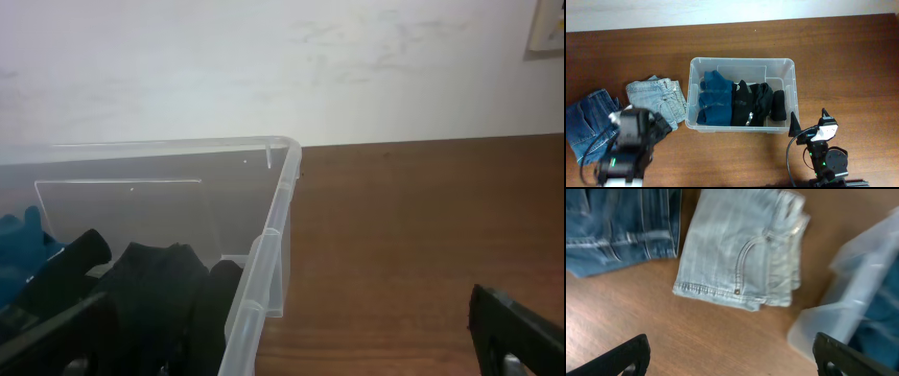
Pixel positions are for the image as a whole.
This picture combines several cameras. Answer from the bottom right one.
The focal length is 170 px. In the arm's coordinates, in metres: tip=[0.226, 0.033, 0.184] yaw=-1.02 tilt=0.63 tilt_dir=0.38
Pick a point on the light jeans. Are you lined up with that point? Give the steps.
Light jeans: at (742, 250)
Spot straight below the gripper: (718, 320)
Offset right in the image ≈ 0.037 m
Offset up in the image ≈ 0.114 m
Image right, in the arm's axes = (cos(yaw), sin(yaw)) = (cos(-1.02), sin(-1.02)) = (0.523, -0.852)
Image up, in the arm's axes = (-sin(yaw), cos(yaw)) = (0.852, 0.523)
Move = offset right · image right + offset up · image up = 0.037 · (0.523, -0.852) + 0.114 · (0.852, 0.523) = (0.116, 0.028) m
Target = tip + move = (0.226, 0.033) + (0.116, 0.028) = (0.342, 0.061) m
Length of the move = √(0.116² + 0.028²) = 0.119 m
Lined up (within 0.02 m)? 0.119 ≥ 0.02, so no
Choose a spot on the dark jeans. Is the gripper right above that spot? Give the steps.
Dark jeans: at (613, 224)
Spot straight below the gripper: (718, 320)
Offset right in the image ≈ -0.156 m
Offset up in the image ≈ 0.138 m
Image right, in the arm's axes = (cos(yaw), sin(yaw)) = (cos(-1.02), sin(-1.02)) = (0.523, -0.852)
Image up, in the arm's axes = (-sin(yaw), cos(yaw)) = (0.852, 0.523)
Move = offset right · image right + offset up · image up = -0.156 · (0.523, -0.852) + 0.138 · (0.852, 0.523) = (0.036, 0.205) m
Target = tip + move = (0.226, 0.033) + (0.036, 0.205) = (0.262, 0.238) m
Length of the move = √(0.036² + 0.205²) = 0.208 m
Lined up (within 0.02 m)? 0.208 ≥ 0.02, so no
